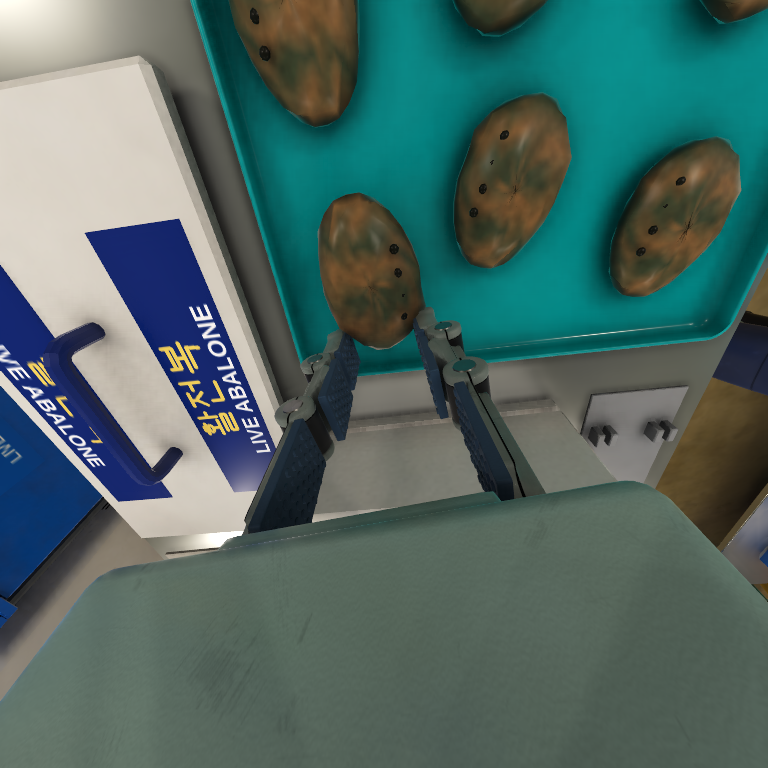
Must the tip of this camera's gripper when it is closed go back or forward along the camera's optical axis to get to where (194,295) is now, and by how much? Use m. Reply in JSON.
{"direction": "forward", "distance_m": 0.020}

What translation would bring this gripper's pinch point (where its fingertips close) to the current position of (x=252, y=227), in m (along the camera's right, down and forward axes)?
(-0.082, -0.080, 0.022)

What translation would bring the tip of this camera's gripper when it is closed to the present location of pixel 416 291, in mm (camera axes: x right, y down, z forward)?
(17, -31, -9)

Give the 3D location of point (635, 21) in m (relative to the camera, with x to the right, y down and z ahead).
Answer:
(0.116, -0.167, 0.142)

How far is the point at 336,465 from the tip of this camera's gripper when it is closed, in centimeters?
10.2

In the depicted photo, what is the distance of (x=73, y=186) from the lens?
0.161 meters

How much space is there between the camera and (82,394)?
0.186 metres

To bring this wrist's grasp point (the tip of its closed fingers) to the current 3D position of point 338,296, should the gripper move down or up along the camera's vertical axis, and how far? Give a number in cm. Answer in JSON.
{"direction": "up", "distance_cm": 2.7}

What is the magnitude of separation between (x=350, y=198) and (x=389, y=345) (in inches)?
2.95

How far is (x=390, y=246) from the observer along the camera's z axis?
5.66 inches

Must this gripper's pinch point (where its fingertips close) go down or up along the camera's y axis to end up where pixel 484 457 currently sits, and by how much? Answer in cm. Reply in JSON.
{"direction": "down", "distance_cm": 3.5}

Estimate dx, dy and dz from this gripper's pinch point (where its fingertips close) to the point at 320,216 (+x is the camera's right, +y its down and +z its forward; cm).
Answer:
(-3.8, -8.3, 1.5)

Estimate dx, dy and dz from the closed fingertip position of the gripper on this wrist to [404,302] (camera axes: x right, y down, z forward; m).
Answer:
(0.010, -0.025, -0.011)

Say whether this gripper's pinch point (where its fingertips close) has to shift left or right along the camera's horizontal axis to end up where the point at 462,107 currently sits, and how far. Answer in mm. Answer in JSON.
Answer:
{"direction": "right", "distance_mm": 40}

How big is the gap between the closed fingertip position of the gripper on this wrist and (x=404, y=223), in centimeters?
8.2

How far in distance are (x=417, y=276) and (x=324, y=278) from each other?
0.047m

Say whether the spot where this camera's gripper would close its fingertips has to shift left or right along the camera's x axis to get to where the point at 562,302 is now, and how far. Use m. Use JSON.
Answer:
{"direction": "right", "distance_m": 0.122}

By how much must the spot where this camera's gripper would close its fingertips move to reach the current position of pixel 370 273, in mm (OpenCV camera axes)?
(-7, -36, -22)

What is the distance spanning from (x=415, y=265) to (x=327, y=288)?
0.046 metres

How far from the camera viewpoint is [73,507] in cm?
114.7
